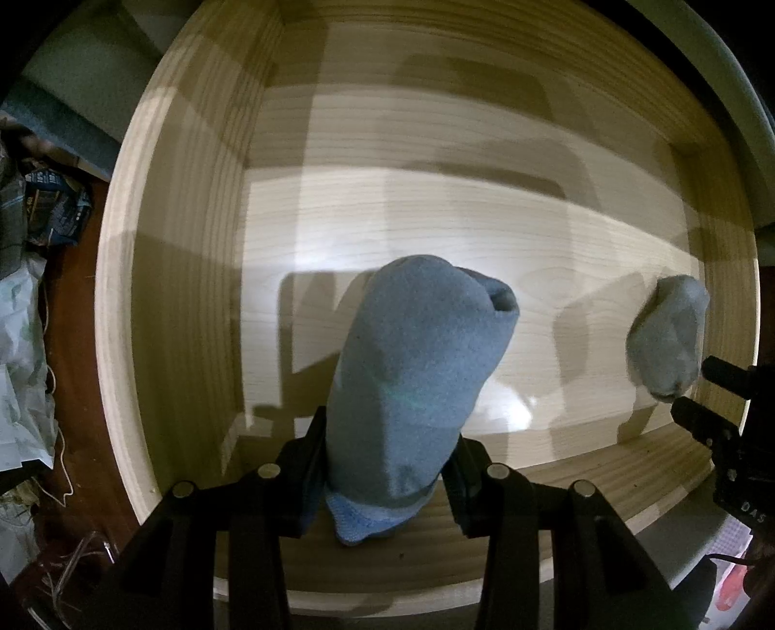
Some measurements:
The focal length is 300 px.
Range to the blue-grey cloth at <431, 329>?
Around 67 millimeters
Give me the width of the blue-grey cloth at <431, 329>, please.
Around 38 millimeters
